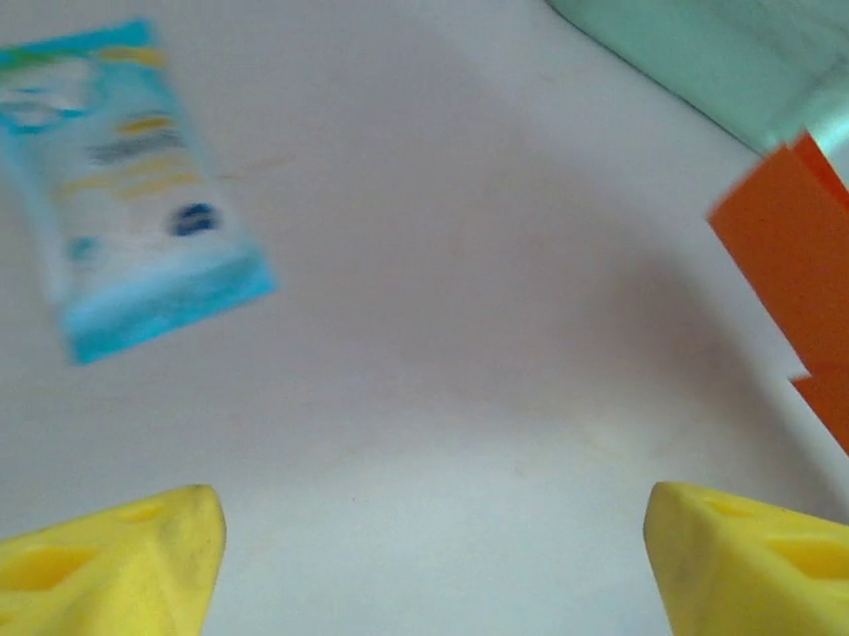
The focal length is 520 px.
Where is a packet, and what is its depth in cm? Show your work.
Pixel: (131, 186)
Edge pixels: (27, 212), (201, 145)
Apparent span = √((201 - 27)² + (212 - 145)²) = 186 px
Real span ≈ 8.7 cm
Distance = focal length · real span / apparent span = 520 · 8.7 / 186 = 24.3 cm
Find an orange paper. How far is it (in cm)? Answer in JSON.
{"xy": [795, 265], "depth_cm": 23.8}
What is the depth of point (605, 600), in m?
0.238
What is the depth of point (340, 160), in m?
0.299
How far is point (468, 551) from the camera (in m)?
0.234
